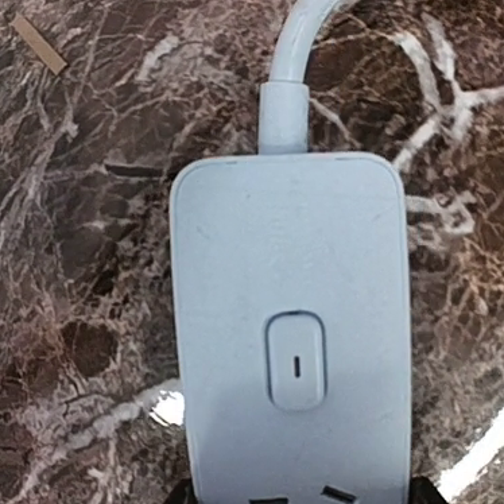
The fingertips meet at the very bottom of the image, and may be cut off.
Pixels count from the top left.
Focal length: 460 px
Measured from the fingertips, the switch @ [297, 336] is 4.2 cm away.
